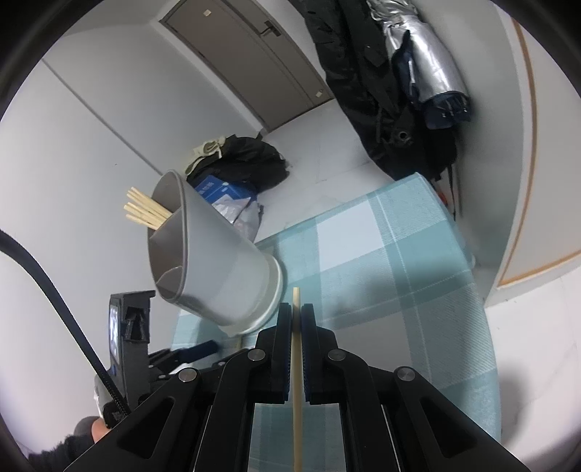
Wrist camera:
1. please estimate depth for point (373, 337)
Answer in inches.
That's 7 inches.
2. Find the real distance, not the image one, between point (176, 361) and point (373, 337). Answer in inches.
Approximately 9 inches.
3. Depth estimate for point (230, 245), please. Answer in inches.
Close to 8 inches.
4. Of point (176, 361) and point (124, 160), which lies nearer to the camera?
The closer one is point (176, 361).
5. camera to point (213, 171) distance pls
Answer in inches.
Somewhere near 44 inches.
